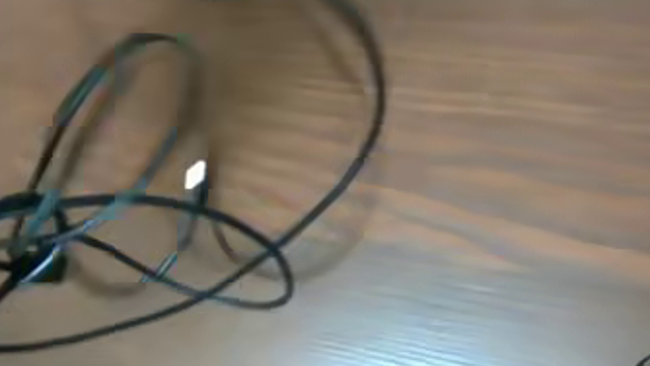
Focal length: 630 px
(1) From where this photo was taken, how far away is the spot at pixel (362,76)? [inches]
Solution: Approx. 14.4 in.
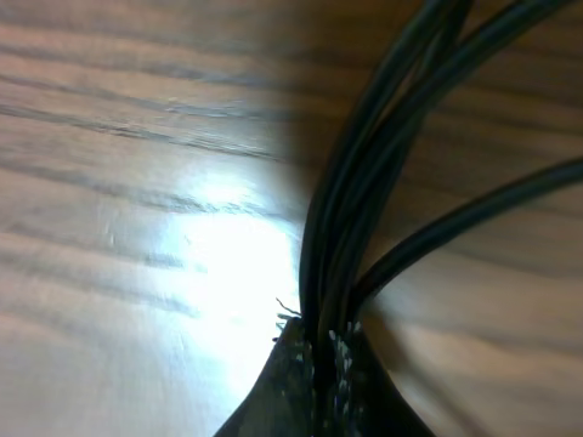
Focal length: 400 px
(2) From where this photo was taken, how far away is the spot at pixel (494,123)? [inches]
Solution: Approx. 3.3 in.
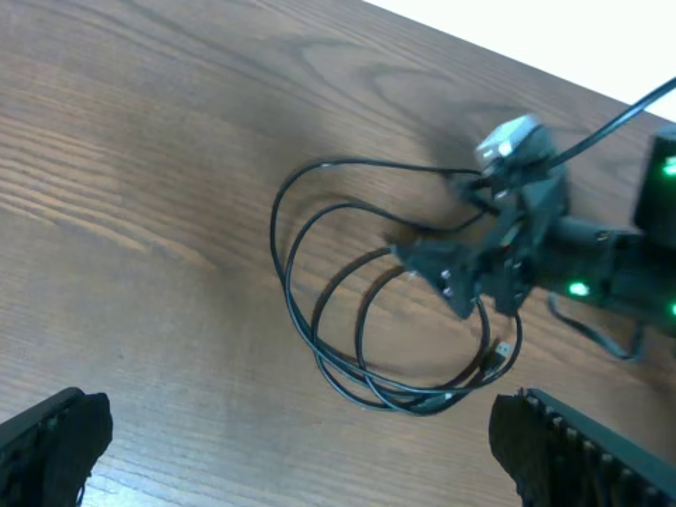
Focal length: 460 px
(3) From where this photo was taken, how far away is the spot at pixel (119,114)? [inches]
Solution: Approx. 15.8 in.
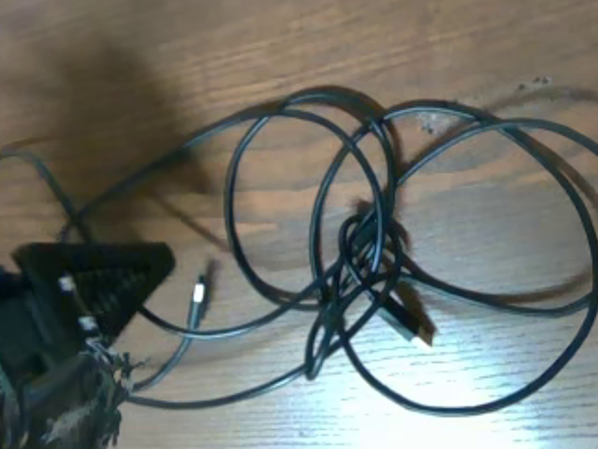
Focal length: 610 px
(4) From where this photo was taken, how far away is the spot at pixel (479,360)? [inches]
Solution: Approx. 13.2 in.
